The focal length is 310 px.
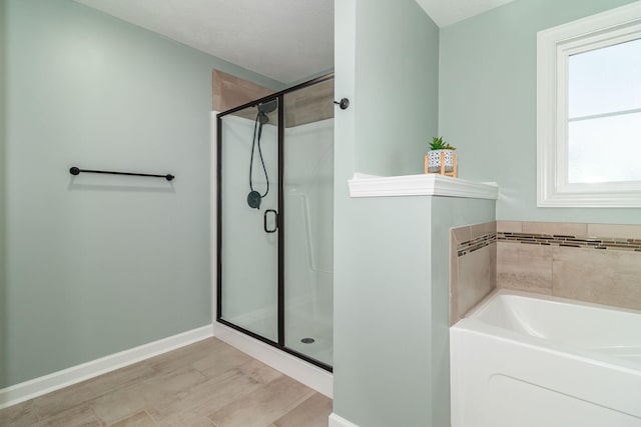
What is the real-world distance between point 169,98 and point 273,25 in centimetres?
95

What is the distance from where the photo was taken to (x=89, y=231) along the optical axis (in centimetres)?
195

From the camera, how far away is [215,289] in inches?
102

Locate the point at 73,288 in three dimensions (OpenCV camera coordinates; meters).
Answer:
(-1.53, 0.47, 1.89)

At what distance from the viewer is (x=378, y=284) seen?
1346mm

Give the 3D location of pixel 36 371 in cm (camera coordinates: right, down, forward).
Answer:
(-165, 92, 177)

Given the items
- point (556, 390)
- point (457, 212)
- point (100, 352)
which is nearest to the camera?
point (556, 390)

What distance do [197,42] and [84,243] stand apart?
167 centimetres

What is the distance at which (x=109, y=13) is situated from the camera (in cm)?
201

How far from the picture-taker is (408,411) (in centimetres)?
125

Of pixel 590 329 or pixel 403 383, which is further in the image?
pixel 590 329

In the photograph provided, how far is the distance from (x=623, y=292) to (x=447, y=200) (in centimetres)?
114

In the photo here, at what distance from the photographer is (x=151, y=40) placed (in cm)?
222

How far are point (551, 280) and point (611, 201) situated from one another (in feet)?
1.69

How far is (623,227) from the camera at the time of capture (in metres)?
1.55

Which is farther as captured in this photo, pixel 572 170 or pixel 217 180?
pixel 217 180

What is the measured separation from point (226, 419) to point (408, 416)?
3.05ft

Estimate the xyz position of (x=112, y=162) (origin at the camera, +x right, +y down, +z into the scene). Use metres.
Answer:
(-1.40, -0.34, 2.05)

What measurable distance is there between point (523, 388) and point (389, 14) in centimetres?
183

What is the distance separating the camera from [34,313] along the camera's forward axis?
1762 millimetres

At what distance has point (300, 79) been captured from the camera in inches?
122

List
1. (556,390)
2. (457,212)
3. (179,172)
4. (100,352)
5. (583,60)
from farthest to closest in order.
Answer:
(179,172)
(100,352)
(583,60)
(457,212)
(556,390)

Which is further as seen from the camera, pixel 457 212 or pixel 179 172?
pixel 179 172
